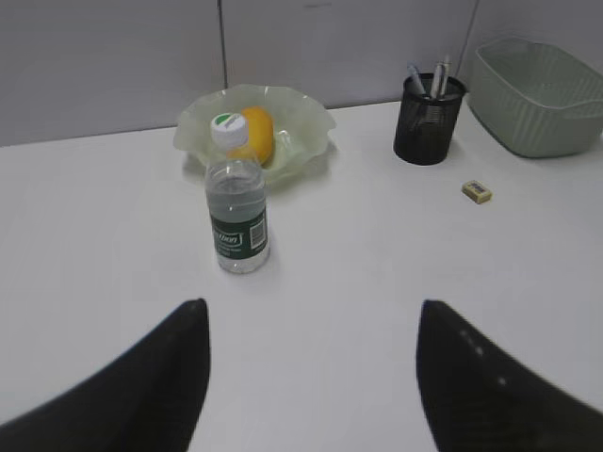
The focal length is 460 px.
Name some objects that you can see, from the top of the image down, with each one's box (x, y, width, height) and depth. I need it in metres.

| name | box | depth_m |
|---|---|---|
| green plastic basket | [469, 38, 134, 119] | 0.794 |
| pen | [430, 62, 16, 38] | 0.632 |
| pen | [407, 63, 20, 33] | 0.630 |
| black mesh pen holder | [394, 73, 72, 93] | 0.618 |
| translucent green bowl | [173, 85, 163, 99] | 0.685 |
| orange fruit | [229, 106, 44, 59] | 0.625 |
| clear plastic water bottle | [205, 114, 64, 159] | 0.432 |
| small yellow block | [462, 180, 30, 24] | 0.596 |

